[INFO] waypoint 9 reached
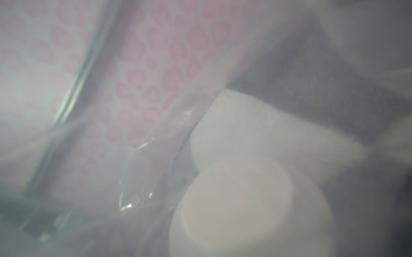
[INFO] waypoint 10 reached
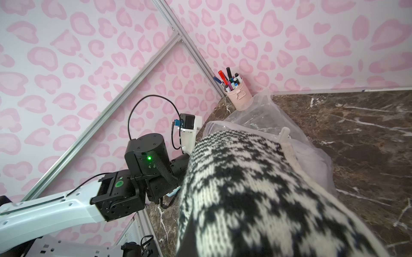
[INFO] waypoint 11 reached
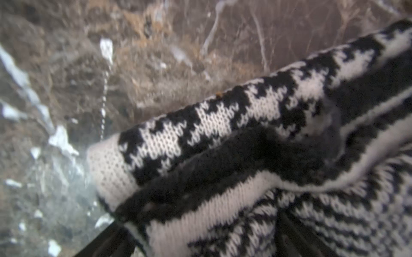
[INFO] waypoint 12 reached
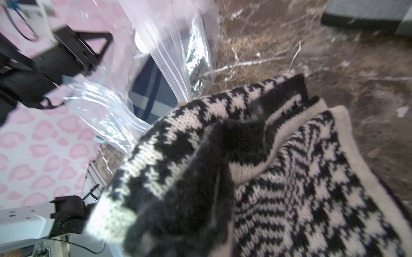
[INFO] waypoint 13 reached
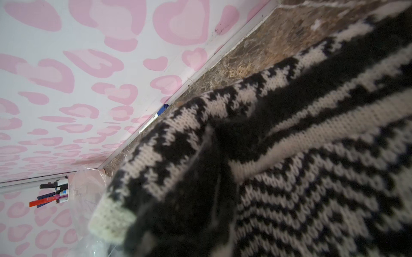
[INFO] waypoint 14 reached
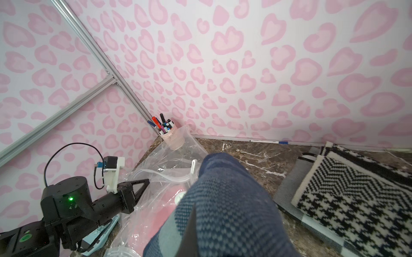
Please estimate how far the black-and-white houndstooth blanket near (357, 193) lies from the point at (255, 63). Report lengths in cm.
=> Just about 38.2 cm.
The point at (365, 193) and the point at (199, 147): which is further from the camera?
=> The point at (199, 147) is farther.
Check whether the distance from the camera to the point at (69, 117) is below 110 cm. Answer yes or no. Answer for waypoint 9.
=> Yes.
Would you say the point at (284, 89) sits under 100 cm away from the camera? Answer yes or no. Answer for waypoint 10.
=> Yes.
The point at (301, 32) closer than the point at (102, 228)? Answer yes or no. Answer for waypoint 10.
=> Yes.
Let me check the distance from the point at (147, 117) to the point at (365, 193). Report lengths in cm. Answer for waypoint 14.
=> Best guess: 91.5 cm.
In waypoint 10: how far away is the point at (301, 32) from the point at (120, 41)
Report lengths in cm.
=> Just about 65.6 cm.
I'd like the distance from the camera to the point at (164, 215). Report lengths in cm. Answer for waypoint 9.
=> Around 33.5 cm.
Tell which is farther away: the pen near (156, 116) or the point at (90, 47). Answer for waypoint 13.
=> the pen near (156, 116)
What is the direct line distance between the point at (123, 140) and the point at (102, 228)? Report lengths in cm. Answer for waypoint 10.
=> Roughly 38.8 cm.
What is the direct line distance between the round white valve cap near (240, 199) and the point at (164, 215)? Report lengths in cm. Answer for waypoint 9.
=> 33.5 cm or so.
